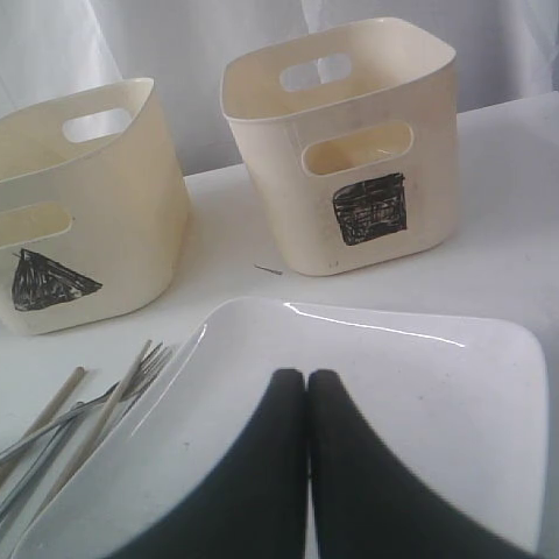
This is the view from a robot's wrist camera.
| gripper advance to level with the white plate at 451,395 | 0.151 meters |
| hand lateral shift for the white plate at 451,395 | Right by 0.079 meters |
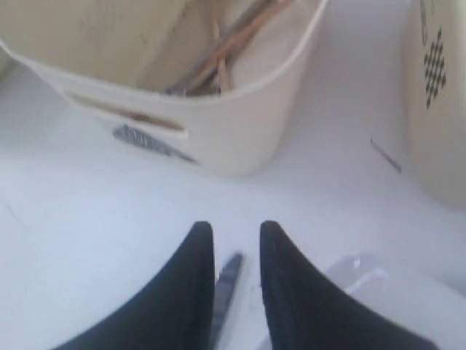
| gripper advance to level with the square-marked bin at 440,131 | 0.117 meters |
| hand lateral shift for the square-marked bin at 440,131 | Right by 0.130 meters |
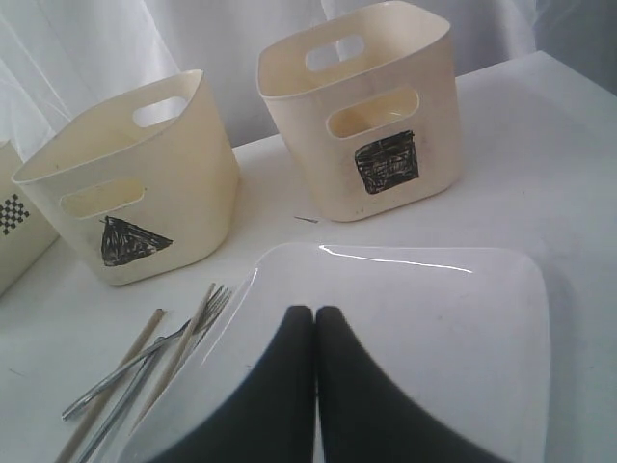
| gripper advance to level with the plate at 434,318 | 0.182 meters |
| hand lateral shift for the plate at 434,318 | Right by 0.089 meters |
